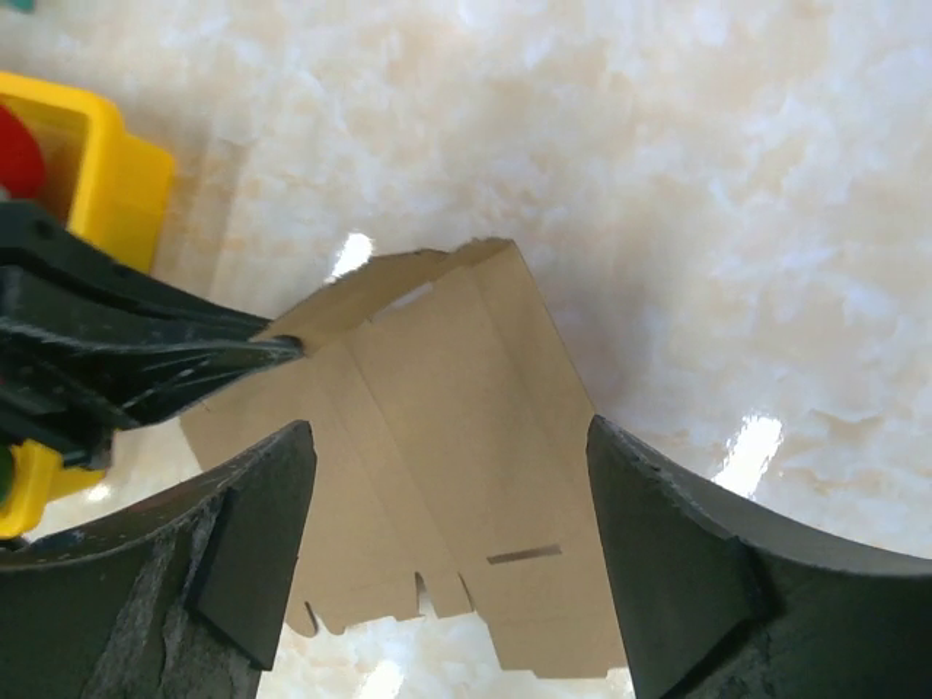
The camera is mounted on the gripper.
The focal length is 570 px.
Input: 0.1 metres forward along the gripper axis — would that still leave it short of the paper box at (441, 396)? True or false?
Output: False
